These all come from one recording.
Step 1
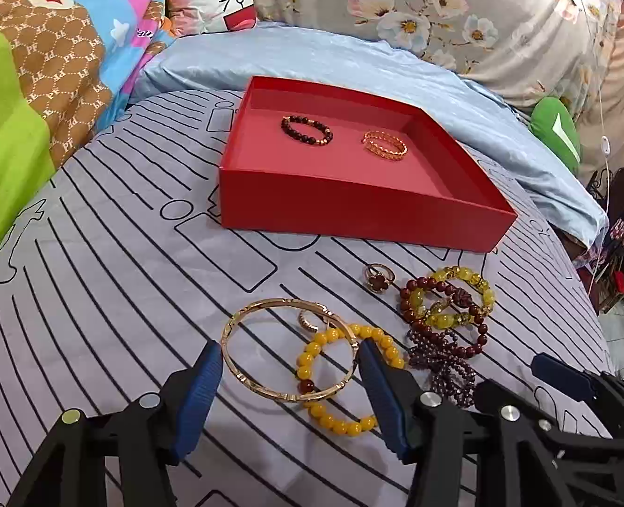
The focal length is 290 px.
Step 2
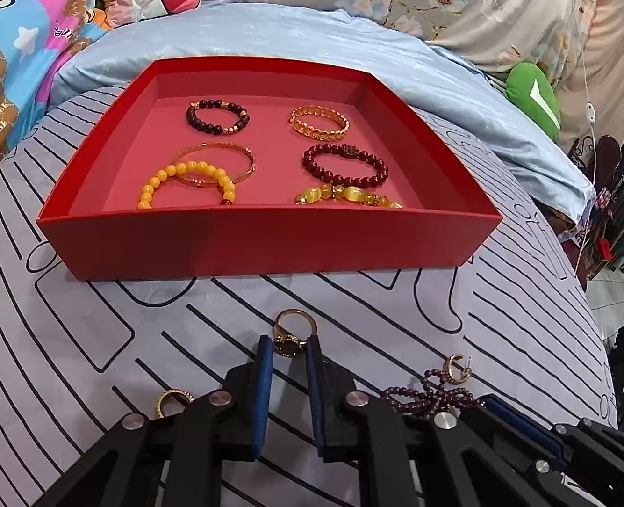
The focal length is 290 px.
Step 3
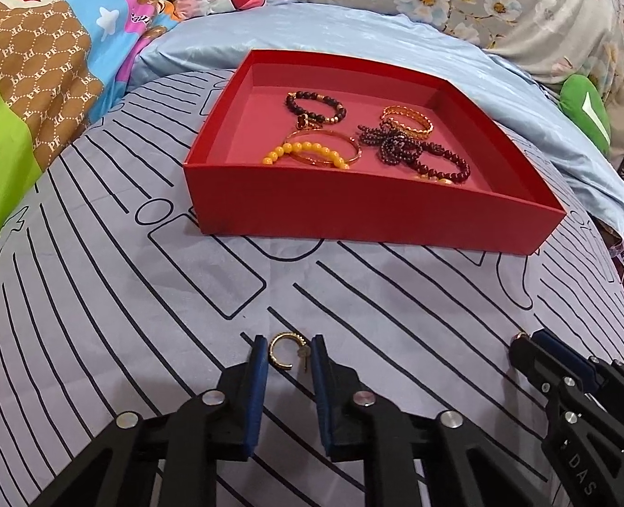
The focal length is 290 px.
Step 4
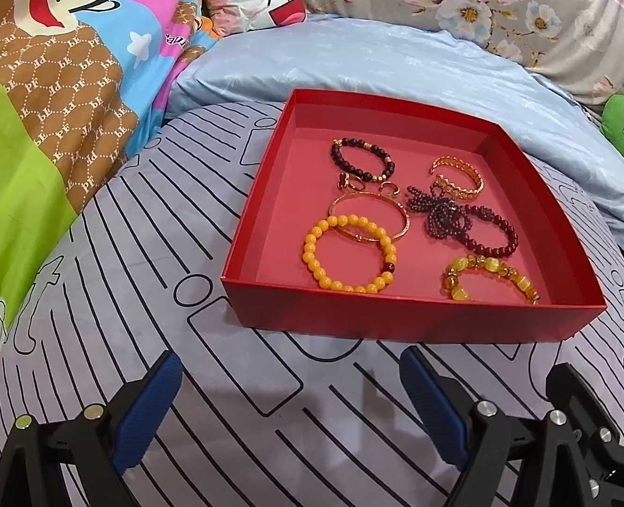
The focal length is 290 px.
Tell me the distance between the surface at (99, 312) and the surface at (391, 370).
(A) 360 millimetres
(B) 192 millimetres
(B)

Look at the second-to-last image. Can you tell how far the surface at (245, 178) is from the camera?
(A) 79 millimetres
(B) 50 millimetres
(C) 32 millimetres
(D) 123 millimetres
(D)

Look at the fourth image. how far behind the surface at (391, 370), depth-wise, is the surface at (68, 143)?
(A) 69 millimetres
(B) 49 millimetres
(B)

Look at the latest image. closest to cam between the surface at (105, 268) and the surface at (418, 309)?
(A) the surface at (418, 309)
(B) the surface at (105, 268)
(A)

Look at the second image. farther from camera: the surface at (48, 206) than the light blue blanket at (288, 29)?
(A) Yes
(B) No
(B)

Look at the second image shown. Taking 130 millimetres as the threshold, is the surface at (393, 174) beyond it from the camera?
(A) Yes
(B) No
(A)

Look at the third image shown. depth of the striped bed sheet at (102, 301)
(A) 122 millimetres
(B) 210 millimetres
(A)

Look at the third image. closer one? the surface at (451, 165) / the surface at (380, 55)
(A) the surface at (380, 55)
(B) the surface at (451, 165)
(B)

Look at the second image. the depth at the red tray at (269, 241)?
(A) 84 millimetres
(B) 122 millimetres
(B)

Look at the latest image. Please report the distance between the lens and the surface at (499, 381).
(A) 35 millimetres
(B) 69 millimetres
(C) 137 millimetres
(C)

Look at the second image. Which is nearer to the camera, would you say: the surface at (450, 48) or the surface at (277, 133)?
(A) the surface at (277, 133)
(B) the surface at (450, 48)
(A)

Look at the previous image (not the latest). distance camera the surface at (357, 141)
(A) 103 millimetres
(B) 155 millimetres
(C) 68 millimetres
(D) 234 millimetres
(D)

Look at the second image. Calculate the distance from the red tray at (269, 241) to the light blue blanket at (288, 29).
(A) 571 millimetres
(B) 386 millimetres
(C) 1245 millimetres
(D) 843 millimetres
(A)

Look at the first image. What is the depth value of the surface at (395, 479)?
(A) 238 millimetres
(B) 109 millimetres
(B)

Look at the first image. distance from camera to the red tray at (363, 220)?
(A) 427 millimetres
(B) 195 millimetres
(B)

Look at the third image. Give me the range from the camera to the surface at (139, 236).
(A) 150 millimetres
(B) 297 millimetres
(A)

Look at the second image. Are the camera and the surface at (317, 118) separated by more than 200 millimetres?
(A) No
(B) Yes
(B)

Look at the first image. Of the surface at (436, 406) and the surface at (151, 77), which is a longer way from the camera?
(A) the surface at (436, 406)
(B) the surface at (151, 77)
(B)

